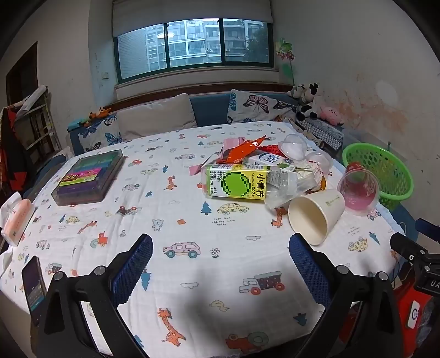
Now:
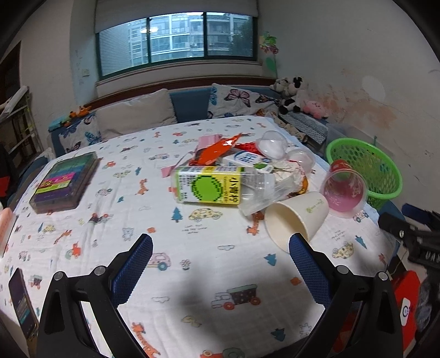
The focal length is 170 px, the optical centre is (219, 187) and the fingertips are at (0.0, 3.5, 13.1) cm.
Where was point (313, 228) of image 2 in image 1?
[332, 221]
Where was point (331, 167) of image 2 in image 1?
[347, 168]
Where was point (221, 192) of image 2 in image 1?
[249, 187]
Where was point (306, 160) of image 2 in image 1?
[324, 162]
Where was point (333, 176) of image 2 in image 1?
[348, 177]
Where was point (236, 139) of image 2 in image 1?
[260, 141]
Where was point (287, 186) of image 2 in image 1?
[307, 184]
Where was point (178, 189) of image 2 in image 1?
[209, 184]
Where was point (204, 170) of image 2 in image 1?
[233, 167]
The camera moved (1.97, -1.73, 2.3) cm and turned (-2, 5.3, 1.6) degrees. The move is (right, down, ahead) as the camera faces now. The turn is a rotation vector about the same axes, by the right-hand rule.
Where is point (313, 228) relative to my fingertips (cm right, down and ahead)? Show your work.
Match in image 1: (332, 221)
Lens distortion: noticeable, but triangulation still works here
With the camera's turn undone = (332, 221) rotated by (2, -5.3, -1.6) degrees = (311, 210)
Shift in y = 210 - 228 = -18 px
Pixels from centre = 210 - 187 = 23 px
Depth = (focal length * move down - pixels from centre * move ahead) / shift = (170 * (-1.73) - 23 * 2.3) / (-18) = (-294.1 - 52.9) / (-18) = -347 / (-18) = 19.3 cm
Right of the camera ≈ 12.3 cm
Down from the camera ≈ 5.3 cm
From the fingertips = (right, down, depth) - fingertips = (12.3, 5.3, 19.3) - (0.0, 3.5, 13.1) = (12.3, 1.8, 6.2) cm
Between the fingers? no
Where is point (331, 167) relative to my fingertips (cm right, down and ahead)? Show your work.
Match in image 1: (347, 168)
Lens distortion: too large to triangulate
Estimated depth ≈ 27.3 cm
Right of the camera ≈ 21.6 cm
Down from the camera ≈ -4.0 cm
From the fingertips = (right, down, depth) - fingertips = (21.6, -4.0, 27.3) - (0.0, 3.5, 13.1) = (21.6, -7.5, 14.2) cm
Between the fingers? no
